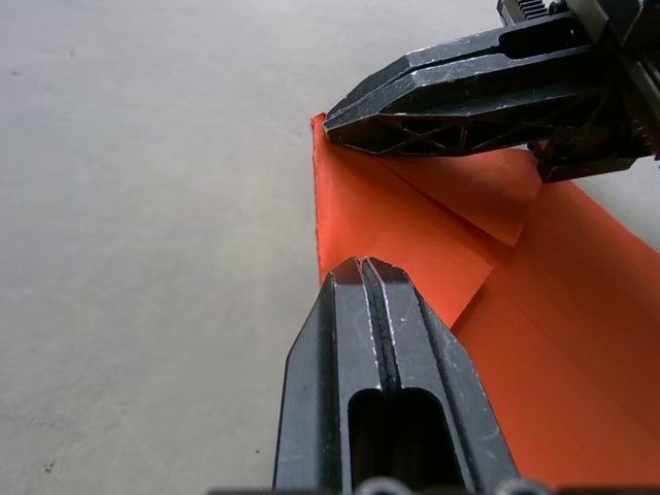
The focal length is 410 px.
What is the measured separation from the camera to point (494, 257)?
124mm

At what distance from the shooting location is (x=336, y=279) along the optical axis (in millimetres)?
80

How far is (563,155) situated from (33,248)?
154mm

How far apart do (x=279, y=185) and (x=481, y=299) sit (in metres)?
0.066

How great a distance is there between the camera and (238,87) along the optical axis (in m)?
0.135

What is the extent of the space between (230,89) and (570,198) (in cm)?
13.1

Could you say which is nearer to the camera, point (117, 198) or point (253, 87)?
point (117, 198)

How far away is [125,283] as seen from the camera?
0.303ft

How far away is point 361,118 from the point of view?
0.118 metres

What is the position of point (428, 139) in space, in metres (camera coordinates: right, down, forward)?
(0.029, -0.031, 0.120)

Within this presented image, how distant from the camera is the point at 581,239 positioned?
0.475 feet

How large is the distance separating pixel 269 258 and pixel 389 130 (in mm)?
52

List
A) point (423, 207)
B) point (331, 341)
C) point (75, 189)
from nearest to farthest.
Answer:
1. point (331, 341)
2. point (75, 189)
3. point (423, 207)

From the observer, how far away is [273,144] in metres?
0.125

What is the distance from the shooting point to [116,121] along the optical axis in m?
0.114

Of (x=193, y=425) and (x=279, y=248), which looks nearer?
(x=193, y=425)

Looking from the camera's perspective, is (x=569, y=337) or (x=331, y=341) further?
(x=569, y=337)

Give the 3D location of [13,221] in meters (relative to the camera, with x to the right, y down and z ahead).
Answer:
(-0.072, -0.005, 0.091)

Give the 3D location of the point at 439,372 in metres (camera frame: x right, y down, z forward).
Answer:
(0.017, 0.020, 0.062)

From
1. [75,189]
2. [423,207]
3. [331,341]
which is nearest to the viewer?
[331,341]

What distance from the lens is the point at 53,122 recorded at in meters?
0.107

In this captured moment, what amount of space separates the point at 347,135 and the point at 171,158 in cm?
5.3
